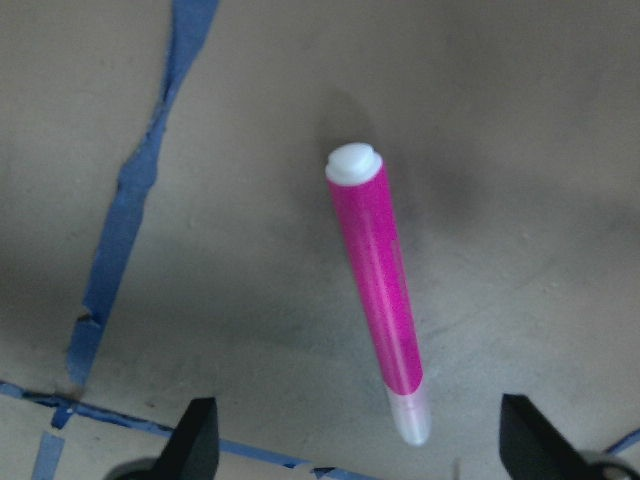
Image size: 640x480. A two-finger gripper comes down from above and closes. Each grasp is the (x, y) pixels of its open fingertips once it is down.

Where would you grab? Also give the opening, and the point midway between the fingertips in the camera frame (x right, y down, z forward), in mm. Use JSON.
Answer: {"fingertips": [[316, 335], [468, 307]], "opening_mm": 54, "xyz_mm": [23, 30, 162]}

